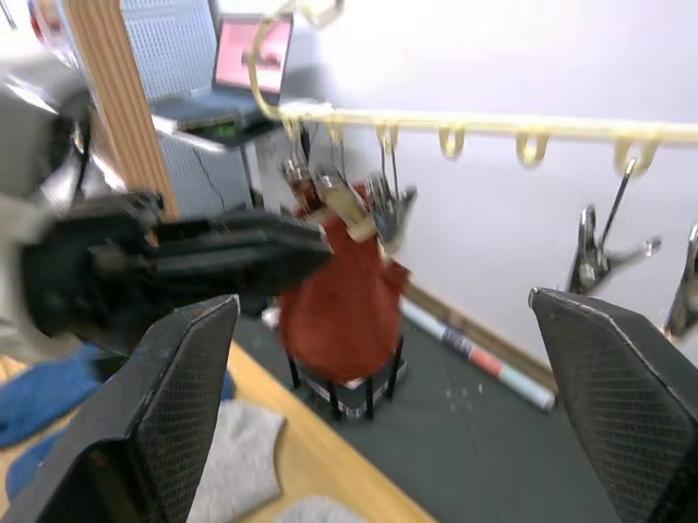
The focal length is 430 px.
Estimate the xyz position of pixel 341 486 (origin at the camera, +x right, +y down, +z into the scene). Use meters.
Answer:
(-0.006, 0.167, 0.311)

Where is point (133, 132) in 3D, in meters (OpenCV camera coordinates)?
(-0.227, -0.133, 0.442)

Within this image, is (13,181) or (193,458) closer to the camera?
(193,458)

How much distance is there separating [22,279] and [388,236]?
16.2cm

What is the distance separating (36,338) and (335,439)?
0.247m

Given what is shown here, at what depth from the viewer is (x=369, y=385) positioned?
1.015 metres

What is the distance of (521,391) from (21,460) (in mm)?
1089

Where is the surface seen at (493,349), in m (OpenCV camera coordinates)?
(0.408, 0.256, 1.207)

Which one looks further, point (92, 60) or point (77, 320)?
point (92, 60)

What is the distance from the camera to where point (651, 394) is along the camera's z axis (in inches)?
2.54

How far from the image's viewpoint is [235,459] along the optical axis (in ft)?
1.065

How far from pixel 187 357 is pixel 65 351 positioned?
12.1 cm

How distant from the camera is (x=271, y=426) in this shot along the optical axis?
344mm

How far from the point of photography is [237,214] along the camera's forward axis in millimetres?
174

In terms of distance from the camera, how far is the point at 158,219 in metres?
0.166

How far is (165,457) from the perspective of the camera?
0.065 m

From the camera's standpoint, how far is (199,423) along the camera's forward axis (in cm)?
7.9

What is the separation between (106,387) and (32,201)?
110 mm

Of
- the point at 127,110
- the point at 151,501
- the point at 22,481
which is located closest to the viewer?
the point at 151,501

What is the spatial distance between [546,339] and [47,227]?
0.527 ft

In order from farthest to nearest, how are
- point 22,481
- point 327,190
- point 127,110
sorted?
point 127,110
point 22,481
point 327,190

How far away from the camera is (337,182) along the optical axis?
0.226 metres

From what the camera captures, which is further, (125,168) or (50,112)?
(125,168)
